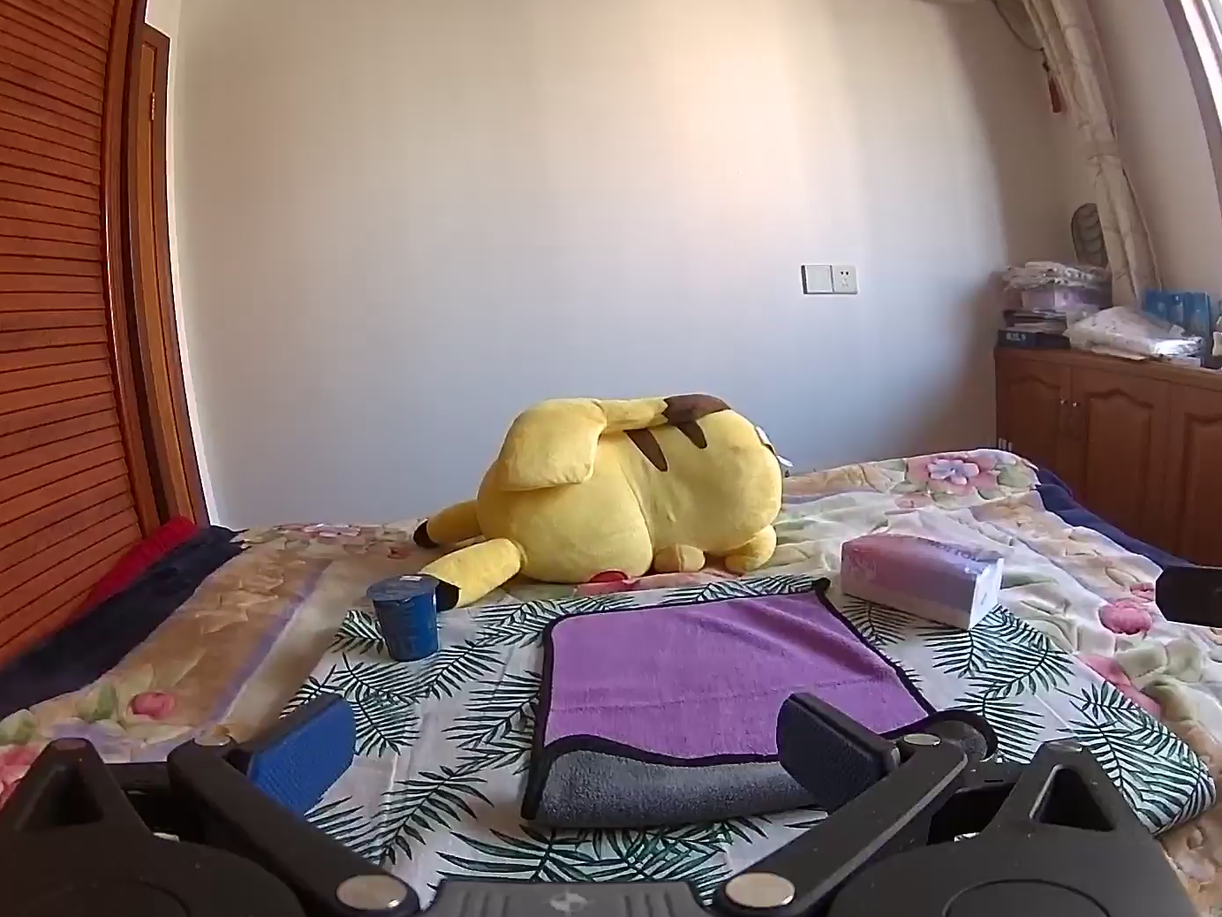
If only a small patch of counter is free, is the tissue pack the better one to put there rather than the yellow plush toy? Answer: yes
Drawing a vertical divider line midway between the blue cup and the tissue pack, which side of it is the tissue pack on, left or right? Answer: right
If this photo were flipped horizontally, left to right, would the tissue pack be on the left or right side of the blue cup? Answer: left
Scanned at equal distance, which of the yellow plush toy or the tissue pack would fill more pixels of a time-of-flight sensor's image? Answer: the yellow plush toy
